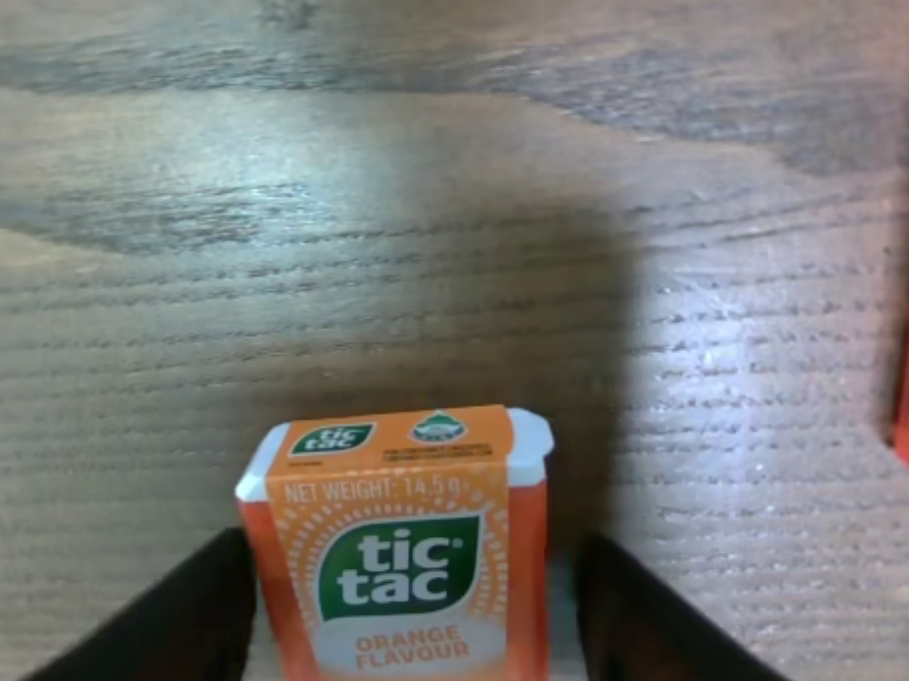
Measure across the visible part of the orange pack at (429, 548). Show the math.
Real size ~ 3.6 cm
Opposite edges: (254, 548), (545, 548)
Size in the image = 545 - 254 = 291 px
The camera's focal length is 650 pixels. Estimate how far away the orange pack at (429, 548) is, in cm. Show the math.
Distance from the camera = focal length * real size / size in the image = 650 * 3.6 / 291 = 8.0 cm
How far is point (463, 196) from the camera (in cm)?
8.0
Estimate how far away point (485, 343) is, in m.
0.086
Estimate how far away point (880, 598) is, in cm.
9.3
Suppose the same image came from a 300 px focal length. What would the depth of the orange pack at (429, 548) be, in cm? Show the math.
Distance from the camera = focal length * real size / size in the image = 300 * 3.6 / 291 = 3.7 cm
